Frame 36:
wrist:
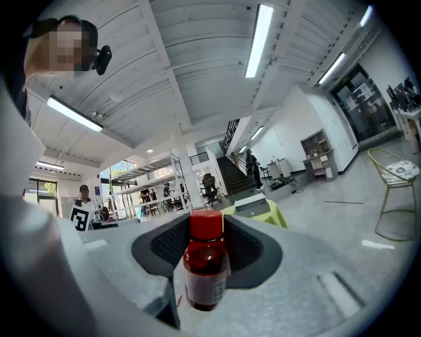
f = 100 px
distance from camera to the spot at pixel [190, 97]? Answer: 1.93 m.
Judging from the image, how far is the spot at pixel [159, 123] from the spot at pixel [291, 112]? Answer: 4.12 m.
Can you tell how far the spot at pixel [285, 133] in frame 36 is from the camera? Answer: 3.08 m.
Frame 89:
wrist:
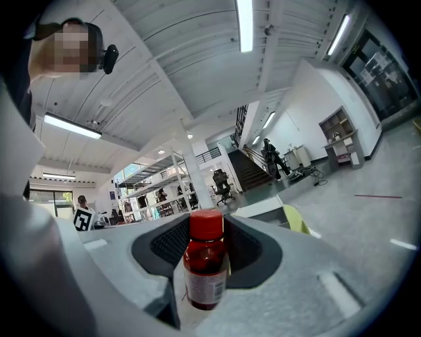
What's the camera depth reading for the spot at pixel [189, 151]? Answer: 2.33 m.
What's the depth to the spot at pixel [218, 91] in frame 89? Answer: 2.00 m.
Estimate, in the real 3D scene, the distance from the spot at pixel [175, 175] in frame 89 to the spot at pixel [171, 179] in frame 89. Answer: 0.44 m.
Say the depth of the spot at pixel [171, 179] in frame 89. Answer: 2.18 m.
